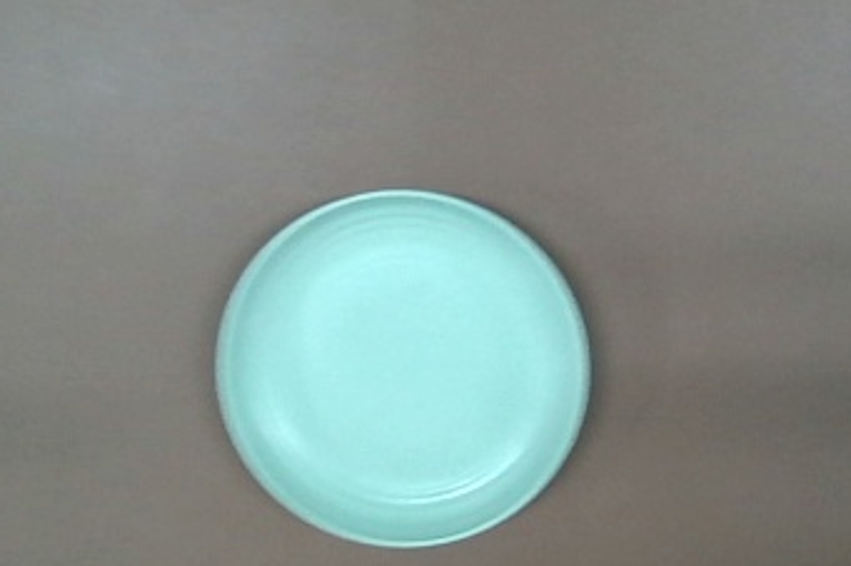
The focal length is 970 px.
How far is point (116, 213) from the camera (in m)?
0.542
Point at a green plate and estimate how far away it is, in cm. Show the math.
Position in the image: (400, 355)
Endpoints: (218, 367), (587, 367)
Size in pixels = 587 - 218 = 369 px
True size ~ 20.1 cm
Distance from the camera = focal length * true size / size in pixels = 970 * 20.1 / 369 = 52.8 cm
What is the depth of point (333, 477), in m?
0.554
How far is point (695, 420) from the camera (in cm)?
55.4
